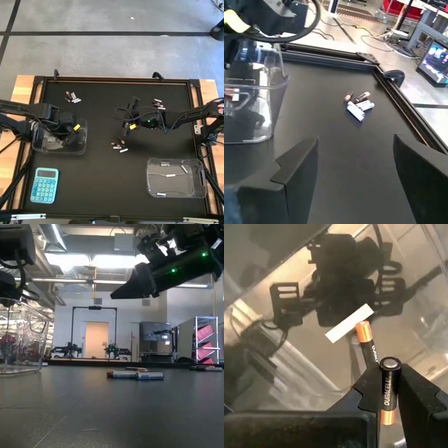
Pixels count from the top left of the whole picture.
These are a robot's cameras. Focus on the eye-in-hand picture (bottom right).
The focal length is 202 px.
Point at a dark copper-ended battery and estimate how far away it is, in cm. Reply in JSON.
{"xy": [388, 387], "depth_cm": 9.2}
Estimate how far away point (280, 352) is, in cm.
15.2
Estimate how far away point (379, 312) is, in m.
0.151
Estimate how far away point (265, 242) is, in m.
0.124
